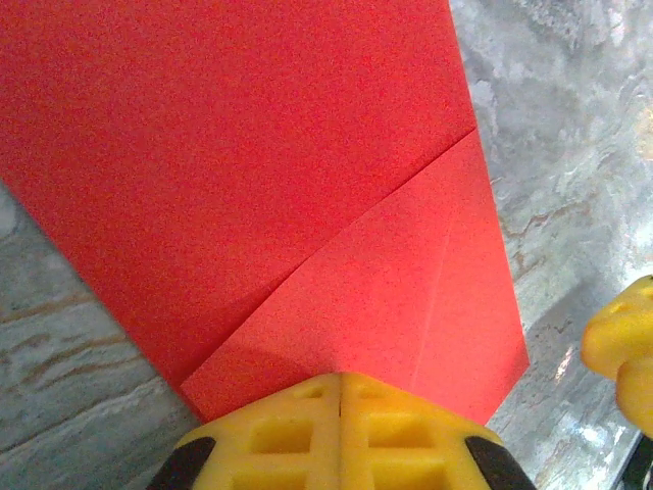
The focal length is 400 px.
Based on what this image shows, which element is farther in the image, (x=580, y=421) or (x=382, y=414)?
(x=580, y=421)

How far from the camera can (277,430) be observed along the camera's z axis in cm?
7.1

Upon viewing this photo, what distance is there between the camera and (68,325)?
0.06 metres

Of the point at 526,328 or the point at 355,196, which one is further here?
the point at 526,328

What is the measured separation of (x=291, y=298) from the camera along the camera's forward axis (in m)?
0.08

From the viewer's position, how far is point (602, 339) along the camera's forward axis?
0.12 metres

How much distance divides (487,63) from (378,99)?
4.3cm

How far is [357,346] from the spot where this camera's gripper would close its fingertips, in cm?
1.2

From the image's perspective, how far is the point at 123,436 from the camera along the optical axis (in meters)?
0.07

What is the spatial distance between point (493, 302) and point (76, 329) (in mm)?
116

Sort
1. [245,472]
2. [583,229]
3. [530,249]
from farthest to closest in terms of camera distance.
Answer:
[583,229], [530,249], [245,472]

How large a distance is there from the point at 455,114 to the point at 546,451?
159 mm

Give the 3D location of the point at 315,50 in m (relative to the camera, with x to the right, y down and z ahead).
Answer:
(-0.003, -0.038, 0.078)

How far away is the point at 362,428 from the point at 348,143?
0.06 meters

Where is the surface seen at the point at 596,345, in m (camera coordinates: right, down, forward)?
(0.084, 0.032, 0.125)

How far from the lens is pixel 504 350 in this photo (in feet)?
0.46

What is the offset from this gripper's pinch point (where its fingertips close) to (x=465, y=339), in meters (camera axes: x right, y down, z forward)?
(0.040, -0.006, 0.031)

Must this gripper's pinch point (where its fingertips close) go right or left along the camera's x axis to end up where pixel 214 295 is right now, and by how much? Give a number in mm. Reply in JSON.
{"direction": "left", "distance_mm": 23}

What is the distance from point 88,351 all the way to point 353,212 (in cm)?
5.7

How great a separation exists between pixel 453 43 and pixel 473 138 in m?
0.03

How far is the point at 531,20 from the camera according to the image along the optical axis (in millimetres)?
119

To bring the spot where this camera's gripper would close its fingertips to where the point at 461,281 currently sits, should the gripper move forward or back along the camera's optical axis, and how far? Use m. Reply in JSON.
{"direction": "forward", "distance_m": 0.025}

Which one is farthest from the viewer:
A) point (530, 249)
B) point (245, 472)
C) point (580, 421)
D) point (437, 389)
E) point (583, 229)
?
point (580, 421)

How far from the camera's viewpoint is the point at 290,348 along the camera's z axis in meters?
0.08

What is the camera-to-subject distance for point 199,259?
0.07 meters

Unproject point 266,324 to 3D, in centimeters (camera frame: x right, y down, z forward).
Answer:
(-1.3, 1.6, 8.0)
